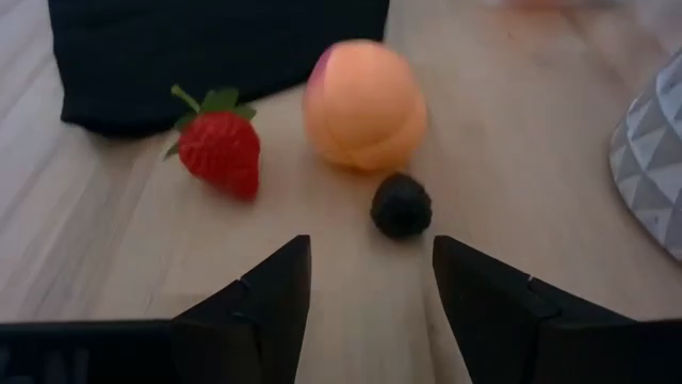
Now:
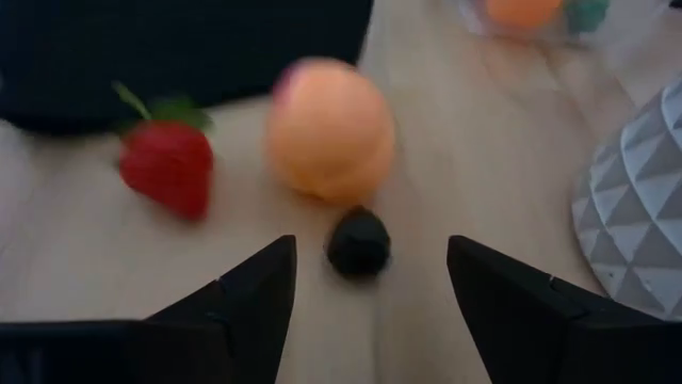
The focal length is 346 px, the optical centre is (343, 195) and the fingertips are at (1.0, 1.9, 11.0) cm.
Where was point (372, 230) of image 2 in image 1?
[411, 194]
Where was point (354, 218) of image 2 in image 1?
[392, 184]
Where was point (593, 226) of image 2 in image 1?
[632, 173]
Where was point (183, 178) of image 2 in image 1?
[235, 162]
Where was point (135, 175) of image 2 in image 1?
[192, 163]
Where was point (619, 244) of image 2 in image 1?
[662, 187]
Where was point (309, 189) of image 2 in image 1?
[350, 161]
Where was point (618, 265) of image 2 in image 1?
[663, 207]
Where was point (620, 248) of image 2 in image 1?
[664, 190]
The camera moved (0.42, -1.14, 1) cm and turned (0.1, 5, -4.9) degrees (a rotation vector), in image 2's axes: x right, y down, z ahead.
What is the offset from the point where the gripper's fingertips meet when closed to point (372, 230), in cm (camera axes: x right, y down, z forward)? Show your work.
Match in image 1: (411, 194)
Lens distortion: small
Corrected for the turn = (411, 194) rotated by (-0.1, -5, 4.9) degrees = (380, 199)
Parallax in y = 199 - 230 = -31 px
Pixels from centre = 199 - 195 = 4 px
Depth = (focal length * move down - pixels from centre * move ahead) / parallax = (346 * (-1.14) - 4 * 1) / (-31) = (-394.44 - 4) / (-31) = -398.44 / (-31) = 12.9 cm
Right of the camera = (x - centre x) * depth / focal length = (372 - 343) * 12.9 / 346 = 1.1 cm
Down from the camera = (y - centre y) * depth / focal length = (230 - 195) * 12.9 / 346 = 1.3 cm
Offset = (right, down, depth) - fingertips = (1.1, 1.3, 12.9) - (1.0, 1.9, 11.0) = (0.1, -0.6, 1.9) cm
Between the fingers? no
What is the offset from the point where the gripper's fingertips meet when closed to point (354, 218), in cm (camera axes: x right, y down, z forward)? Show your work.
Match in image 1: (392, 184)
Lens distortion: small
Corrected for the turn = (392, 184) rotated by (-0.1, -5, 4.9) degrees = (362, 188)
Parallax in y = 188 - 218 = -30 px
Pixels from centre = 188 - 195 = -7 px
Depth = (focal length * move down - pixels from centre * move ahead) / parallax = (346 * (-1.14) - (-7) * 1) / (-30) = (-394.44 - (-7)) / (-30) = -387.44 / (-30) = 12.9 cm
Right of the camera = (x - centre x) * depth / focal length = (354 - 343) * 12.9 / 346 = 0.4 cm
Down from the camera = (y - centre y) * depth / focal length = (218 - 195) * 12.9 / 346 = 0.9 cm
Offset = (right, down, depth) - fingertips = (0.4, 0.9, 12.9) - (1.0, 1.9, 11.0) = (-0.6, -1.0, 1.9) cm
Between the fingers? no
